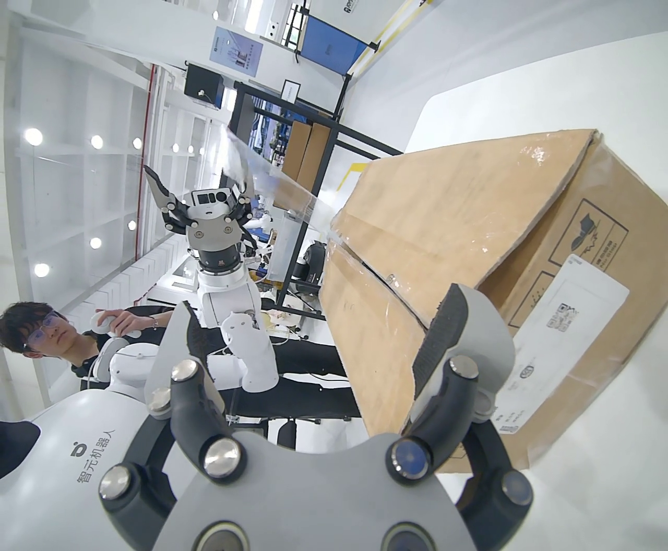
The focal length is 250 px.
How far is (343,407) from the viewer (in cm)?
104.3

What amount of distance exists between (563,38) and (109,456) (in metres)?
1.774

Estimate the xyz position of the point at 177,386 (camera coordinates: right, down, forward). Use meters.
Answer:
(-0.042, 0.031, 0.070)

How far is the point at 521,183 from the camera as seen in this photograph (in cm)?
13.6

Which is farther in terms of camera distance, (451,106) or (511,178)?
(451,106)

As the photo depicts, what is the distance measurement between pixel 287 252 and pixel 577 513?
0.967 m

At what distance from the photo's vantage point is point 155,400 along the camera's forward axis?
74mm

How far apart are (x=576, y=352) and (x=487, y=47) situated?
1.813 m

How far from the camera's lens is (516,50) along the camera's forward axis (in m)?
1.056

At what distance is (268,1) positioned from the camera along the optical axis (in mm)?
3286

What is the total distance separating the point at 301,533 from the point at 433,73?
2326mm

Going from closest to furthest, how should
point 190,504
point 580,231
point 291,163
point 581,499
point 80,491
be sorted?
point 190,504, point 580,231, point 581,499, point 80,491, point 291,163

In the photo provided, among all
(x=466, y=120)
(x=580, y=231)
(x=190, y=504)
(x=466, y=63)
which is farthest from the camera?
(x=466, y=63)

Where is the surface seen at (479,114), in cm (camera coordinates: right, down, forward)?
(26.2, -27.6, 41.1)

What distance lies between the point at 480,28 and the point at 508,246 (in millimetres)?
2007

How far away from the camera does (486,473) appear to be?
6.6 centimetres

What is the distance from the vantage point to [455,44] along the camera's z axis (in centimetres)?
149.9

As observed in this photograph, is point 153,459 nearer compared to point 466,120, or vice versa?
point 153,459

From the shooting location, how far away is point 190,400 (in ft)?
0.219

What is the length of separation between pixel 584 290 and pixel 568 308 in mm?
14

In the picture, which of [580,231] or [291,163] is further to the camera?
[291,163]

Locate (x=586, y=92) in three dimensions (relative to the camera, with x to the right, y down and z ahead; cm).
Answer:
(29.1, -20.6, 24.6)

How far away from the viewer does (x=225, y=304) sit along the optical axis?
1.379ft
